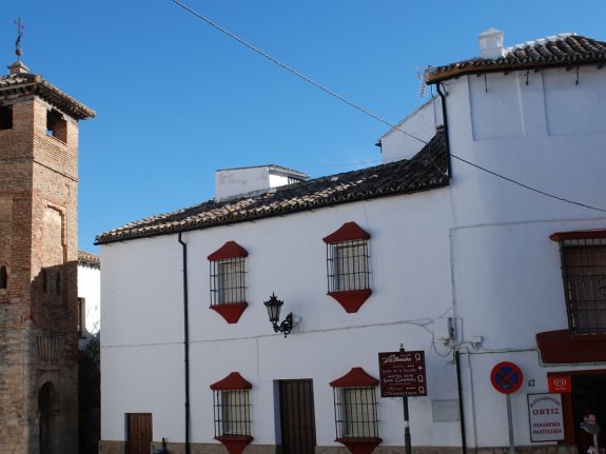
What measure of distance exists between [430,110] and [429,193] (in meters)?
5.63

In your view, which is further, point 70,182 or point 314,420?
point 70,182

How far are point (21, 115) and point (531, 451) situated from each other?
49.1 ft

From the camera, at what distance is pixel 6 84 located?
70.4 feet

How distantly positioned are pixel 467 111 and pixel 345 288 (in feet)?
13.9

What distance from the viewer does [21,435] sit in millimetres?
19697

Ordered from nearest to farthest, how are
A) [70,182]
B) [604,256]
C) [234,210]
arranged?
1. [604,256]
2. [234,210]
3. [70,182]

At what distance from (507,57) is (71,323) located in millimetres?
13257

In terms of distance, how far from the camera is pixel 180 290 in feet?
63.2

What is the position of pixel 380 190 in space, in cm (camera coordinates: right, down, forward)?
(153, -72, 1641)

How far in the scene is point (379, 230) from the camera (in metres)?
16.6

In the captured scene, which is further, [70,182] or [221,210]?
[70,182]

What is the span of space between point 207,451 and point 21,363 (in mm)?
5360

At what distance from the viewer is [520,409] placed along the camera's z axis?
48.4 ft

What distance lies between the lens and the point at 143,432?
63.7ft

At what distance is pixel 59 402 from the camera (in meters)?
21.2

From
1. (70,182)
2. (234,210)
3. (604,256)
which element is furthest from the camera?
(70,182)

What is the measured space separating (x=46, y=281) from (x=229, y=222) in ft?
19.4

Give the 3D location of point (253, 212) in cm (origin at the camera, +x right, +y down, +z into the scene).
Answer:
(-109, -32, 1819)

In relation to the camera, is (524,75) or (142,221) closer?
(524,75)

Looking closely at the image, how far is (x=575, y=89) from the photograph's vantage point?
15678 millimetres

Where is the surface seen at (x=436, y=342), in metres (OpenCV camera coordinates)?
(2.48, 2.15, 15.53)

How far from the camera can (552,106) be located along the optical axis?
1563cm
